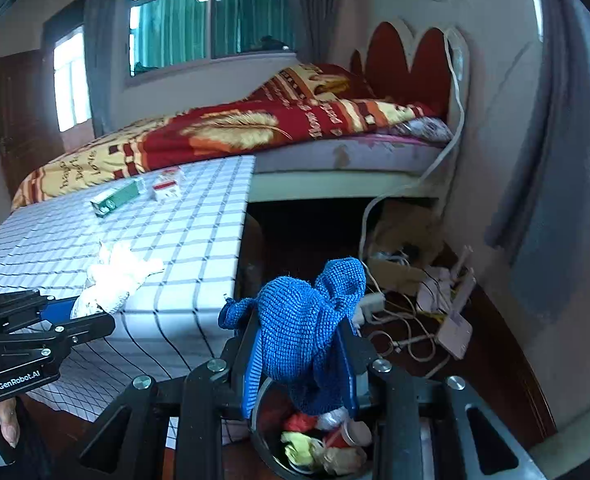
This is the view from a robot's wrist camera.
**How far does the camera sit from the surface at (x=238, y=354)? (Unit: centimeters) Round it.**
About 8 cm from the camera.

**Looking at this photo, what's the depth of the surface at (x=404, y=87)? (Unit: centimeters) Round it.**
Maybe 96 cm.

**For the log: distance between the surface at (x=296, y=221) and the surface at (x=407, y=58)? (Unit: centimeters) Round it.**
Around 100 cm, point to point.

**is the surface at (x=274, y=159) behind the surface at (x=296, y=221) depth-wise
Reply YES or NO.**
NO

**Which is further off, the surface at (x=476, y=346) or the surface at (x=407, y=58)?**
It's the surface at (x=407, y=58).

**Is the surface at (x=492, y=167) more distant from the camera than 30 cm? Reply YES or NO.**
YES

